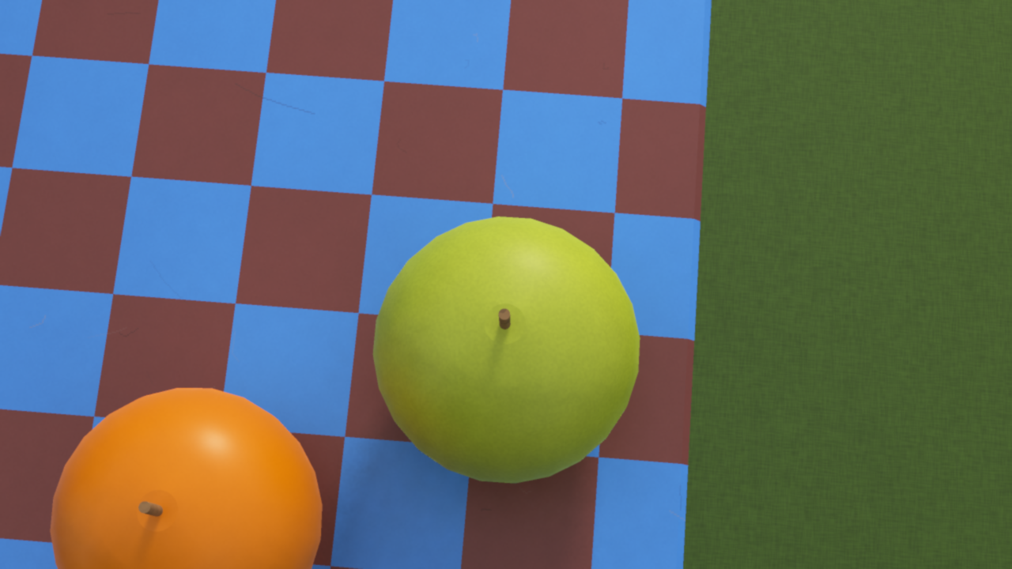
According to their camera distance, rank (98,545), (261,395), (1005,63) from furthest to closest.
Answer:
(1005,63) → (261,395) → (98,545)

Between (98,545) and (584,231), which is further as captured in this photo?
(584,231)

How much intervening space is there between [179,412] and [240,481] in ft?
0.074

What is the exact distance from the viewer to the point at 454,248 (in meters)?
0.310

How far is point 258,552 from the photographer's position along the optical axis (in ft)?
0.971

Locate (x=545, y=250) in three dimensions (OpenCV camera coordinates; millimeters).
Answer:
(9, -8, 307)

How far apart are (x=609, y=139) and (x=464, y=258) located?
0.082m

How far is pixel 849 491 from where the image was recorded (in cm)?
120.9

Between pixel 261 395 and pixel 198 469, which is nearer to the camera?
pixel 198 469

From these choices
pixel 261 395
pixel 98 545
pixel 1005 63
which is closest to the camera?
pixel 98 545

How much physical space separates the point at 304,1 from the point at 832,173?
38.30 inches

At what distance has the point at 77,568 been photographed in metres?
0.296

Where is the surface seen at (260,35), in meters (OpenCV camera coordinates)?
(-0.069, -0.070, 0.379)

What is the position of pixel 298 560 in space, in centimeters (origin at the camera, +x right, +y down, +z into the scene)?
(-4.8, 6.3, 30.7)

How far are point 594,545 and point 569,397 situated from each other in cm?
6.2

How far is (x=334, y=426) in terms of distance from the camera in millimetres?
352

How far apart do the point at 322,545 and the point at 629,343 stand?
9.9 cm

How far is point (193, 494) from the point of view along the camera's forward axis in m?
0.292

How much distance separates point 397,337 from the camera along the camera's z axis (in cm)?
30.7

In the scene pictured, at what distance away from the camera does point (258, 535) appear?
29.6 cm

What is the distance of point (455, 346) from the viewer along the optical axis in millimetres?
298

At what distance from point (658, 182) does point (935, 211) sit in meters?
0.976

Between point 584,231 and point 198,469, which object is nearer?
point 198,469
